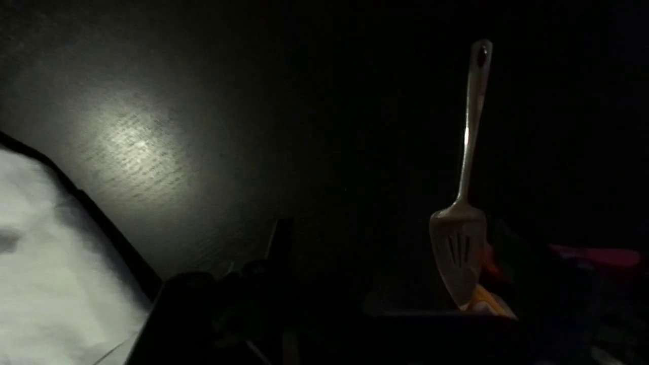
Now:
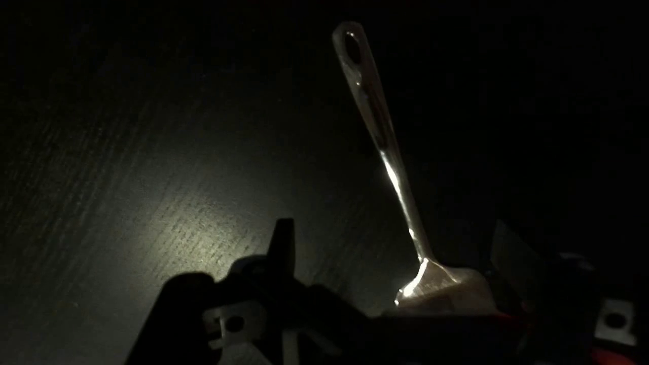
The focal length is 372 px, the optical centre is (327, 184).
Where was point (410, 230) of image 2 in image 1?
[461, 177]
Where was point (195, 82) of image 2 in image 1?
[378, 34]
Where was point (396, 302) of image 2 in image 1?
[431, 218]
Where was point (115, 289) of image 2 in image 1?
[255, 152]
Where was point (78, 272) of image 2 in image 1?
[234, 131]
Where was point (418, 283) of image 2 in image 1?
[449, 210]
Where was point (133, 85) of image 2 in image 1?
[336, 18]
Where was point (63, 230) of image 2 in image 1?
[237, 97]
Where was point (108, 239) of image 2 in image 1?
[268, 116]
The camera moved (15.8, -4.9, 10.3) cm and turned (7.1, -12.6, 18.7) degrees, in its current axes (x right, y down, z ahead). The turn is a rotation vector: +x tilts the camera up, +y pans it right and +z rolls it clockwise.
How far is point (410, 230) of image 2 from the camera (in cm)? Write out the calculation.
In image 1: (461, 177)
Lens distortion: small
With the camera's turn undone = (461, 177) rotated by (-7.1, 12.6, -18.7) degrees = (558, 163)
Parallax in x = 558 - 410 = 148 px
Pixels from centre = 558 - 327 = 231 px
Depth = (focal length × move right - pixels from centre × move ahead) / parallax = (372 × 15.8 - 231 × 10.3) / 148 = (5877.6 - 2379.3) / 148 = 3498.3 / 148 = 23.6 cm
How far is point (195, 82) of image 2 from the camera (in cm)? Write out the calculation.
In image 1: (378, 34)
Lens distortion: small
With the camera's turn undone = (378, 34) rotated by (-7.1, 12.6, -18.7) degrees = (415, 58)
Parallax in x = 415 - 195 = 220 px
Pixels from centre = 415 - 327 = 88 px
Depth = (focal length × move right - pixels from centre × move ahead) / parallax = (372 × 15.8 - 88 × 10.3) / 220 = (5877.6 - 906.4) / 220 = 4971.2 / 220 = 22.6 cm
